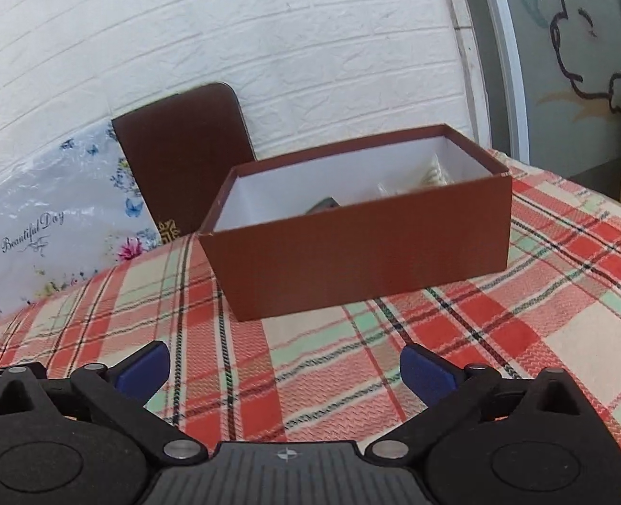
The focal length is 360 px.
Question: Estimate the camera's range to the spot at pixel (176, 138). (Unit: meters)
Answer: 0.54m

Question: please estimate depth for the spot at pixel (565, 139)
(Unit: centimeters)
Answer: 77cm

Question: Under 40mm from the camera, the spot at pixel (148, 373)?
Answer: no

